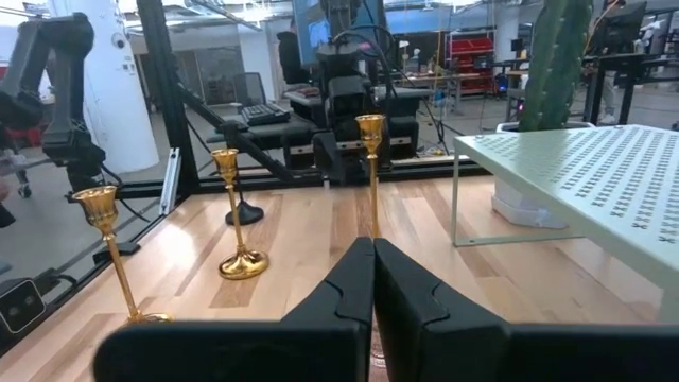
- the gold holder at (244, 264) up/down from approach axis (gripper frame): 19.0 cm down.
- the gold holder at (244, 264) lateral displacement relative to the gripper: 13.6 cm to the left.
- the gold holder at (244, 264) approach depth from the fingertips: 29.6 cm.
